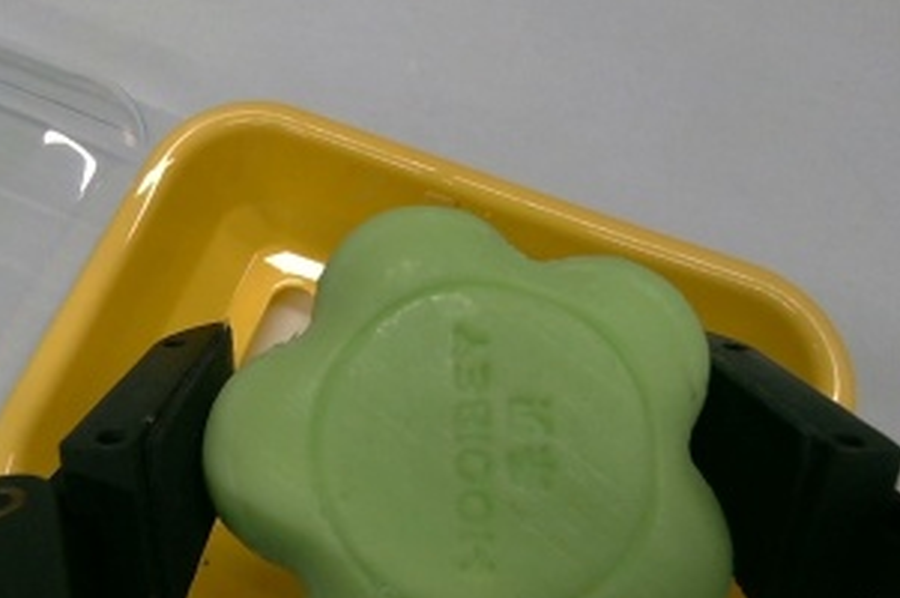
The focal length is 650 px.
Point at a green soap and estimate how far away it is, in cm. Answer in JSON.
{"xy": [447, 464], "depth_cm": 6.5}
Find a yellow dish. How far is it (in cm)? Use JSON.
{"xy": [267, 177], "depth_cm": 13.1}
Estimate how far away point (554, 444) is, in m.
0.065
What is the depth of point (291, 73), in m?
0.168
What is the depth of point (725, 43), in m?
0.172
